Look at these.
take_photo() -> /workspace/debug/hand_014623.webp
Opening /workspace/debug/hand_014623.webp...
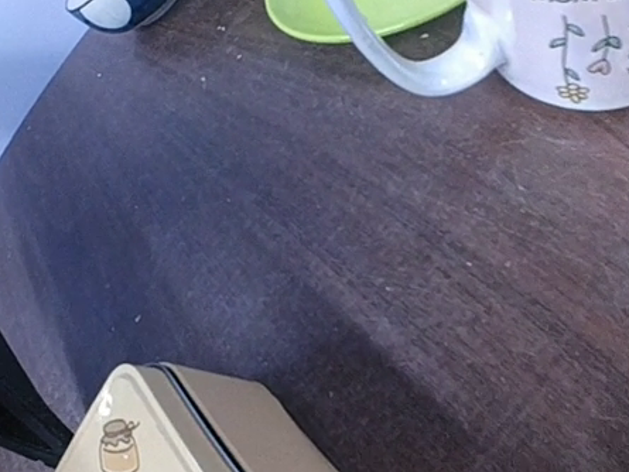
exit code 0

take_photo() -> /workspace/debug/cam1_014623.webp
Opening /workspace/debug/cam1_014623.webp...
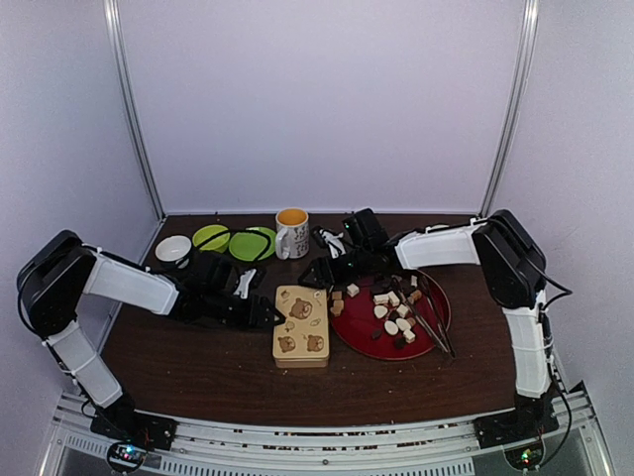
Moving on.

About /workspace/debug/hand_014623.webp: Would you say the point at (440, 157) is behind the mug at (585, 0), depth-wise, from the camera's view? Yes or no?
Yes.

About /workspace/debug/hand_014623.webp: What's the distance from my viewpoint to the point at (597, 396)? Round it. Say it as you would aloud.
Twelve centimetres.

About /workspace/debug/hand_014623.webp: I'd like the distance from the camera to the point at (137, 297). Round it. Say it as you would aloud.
Twenty-four centimetres.

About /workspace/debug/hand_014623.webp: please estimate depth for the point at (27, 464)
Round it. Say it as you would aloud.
Twenty-four centimetres.

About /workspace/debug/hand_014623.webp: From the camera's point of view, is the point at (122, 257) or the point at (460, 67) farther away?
The point at (122, 257).

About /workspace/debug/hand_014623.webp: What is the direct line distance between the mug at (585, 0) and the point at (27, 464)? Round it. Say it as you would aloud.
Thirty-six centimetres.

